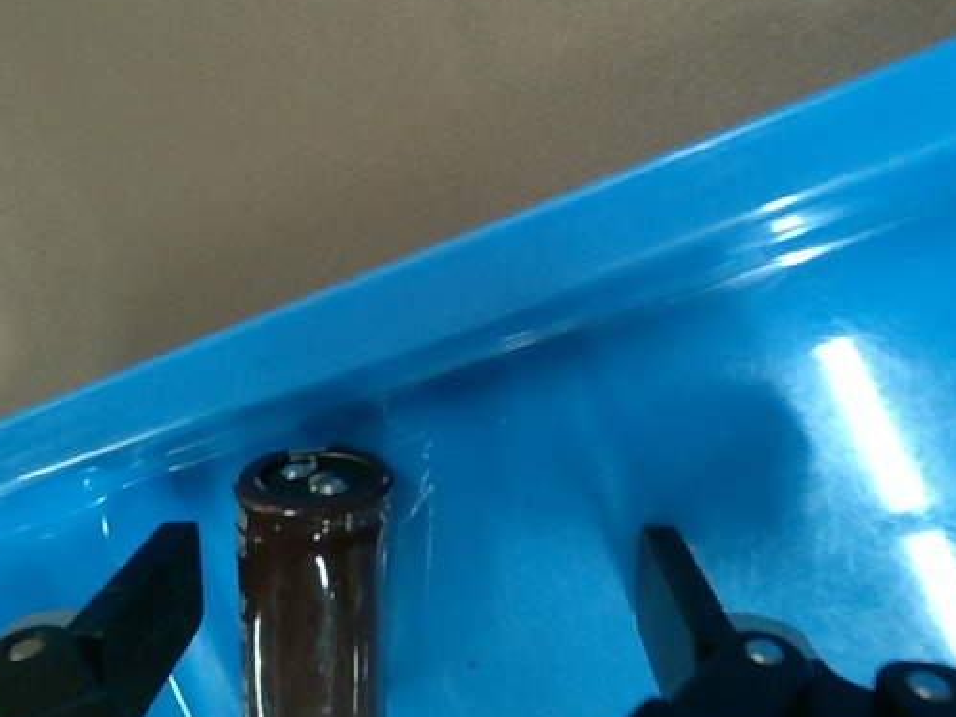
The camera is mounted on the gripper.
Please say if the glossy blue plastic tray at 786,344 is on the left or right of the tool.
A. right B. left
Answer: A
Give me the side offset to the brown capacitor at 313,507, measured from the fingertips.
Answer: 0.017 meters to the left
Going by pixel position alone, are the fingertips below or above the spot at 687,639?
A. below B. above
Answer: B
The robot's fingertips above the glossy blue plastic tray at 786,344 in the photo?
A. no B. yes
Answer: A
